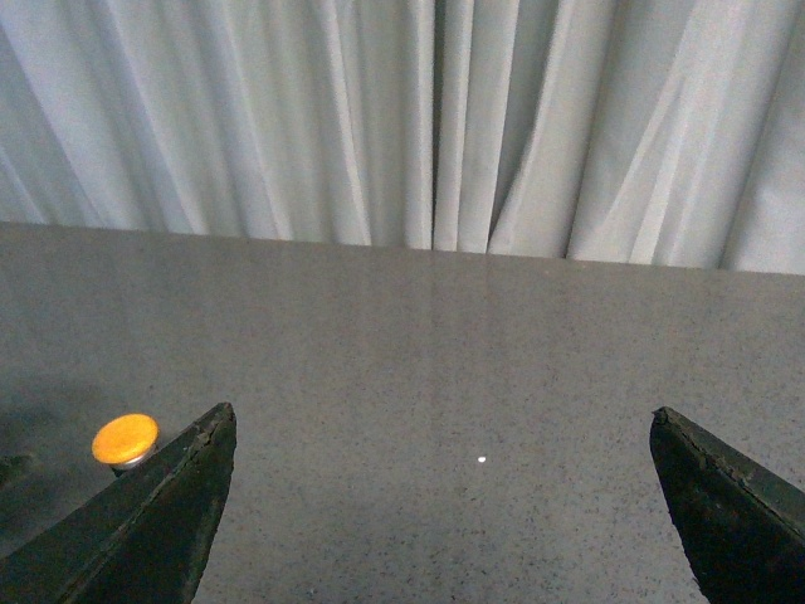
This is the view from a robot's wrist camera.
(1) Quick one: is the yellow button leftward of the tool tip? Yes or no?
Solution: yes
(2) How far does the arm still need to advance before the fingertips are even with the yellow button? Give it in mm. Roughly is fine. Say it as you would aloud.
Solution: one hundred fifty-four millimetres
